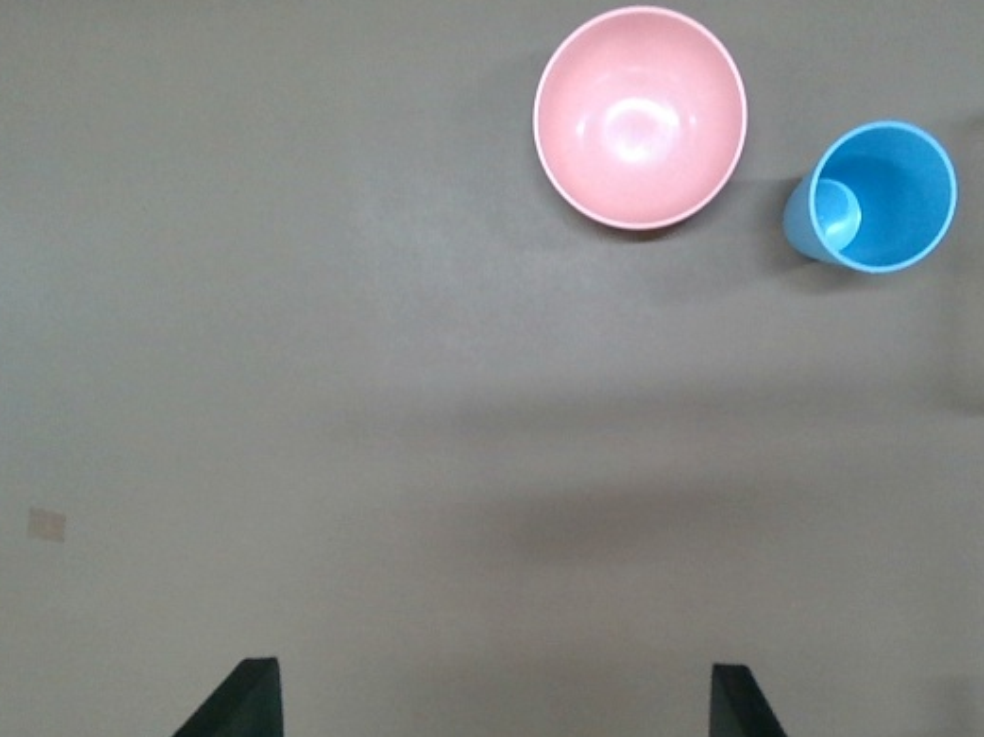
the blue cup at (875, 206) ↔ the pink bowl at (641, 106) distance	172 mm
the pink bowl at (641, 106) measured width	134 mm
measured depth of the blue cup at (875, 206)	490 mm
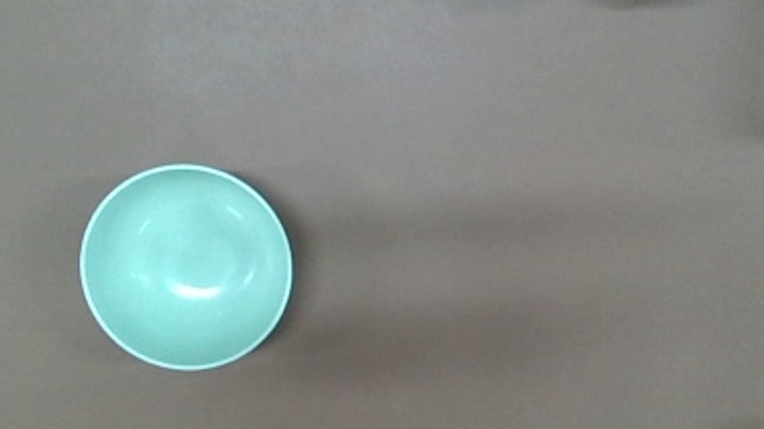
the green bowl at (186, 252) measured width	136 mm
measured depth of the green bowl at (186, 252)	538 mm
